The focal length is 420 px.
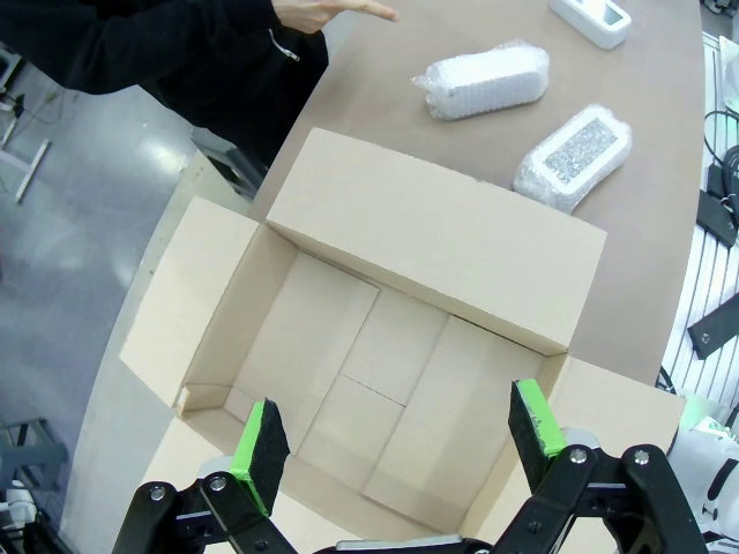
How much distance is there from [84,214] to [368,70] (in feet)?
6.732

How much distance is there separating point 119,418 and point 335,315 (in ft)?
5.287

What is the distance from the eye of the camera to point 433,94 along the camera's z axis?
496 millimetres

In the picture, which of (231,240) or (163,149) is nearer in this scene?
(231,240)

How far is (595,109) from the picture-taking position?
45.1 cm

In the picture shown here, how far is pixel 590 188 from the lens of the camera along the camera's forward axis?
1.477 ft

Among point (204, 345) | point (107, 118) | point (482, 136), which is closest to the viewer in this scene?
point (204, 345)

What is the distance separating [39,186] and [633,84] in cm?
304.5

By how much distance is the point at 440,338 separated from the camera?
48.2 cm

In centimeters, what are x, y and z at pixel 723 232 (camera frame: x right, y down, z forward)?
(61.8, -8.7, 53.7)

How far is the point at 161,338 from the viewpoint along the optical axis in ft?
1.501

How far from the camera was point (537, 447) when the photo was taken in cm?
10.1

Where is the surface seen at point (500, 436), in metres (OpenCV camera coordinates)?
(0.151, 0.177, 0.442)

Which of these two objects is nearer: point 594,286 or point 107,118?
point 594,286

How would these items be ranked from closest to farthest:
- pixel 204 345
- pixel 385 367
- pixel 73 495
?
1. pixel 204 345
2. pixel 385 367
3. pixel 73 495

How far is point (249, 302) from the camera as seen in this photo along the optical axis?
495 millimetres

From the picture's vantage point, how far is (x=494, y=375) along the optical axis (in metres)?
0.459

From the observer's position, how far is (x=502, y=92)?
1.608 ft

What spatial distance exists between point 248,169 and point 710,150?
1280 millimetres

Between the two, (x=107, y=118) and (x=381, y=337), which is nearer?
(x=381, y=337)

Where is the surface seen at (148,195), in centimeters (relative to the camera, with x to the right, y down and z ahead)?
(-107.0, -42.1, 180.9)

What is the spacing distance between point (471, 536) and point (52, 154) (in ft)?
10.026

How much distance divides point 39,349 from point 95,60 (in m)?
2.182
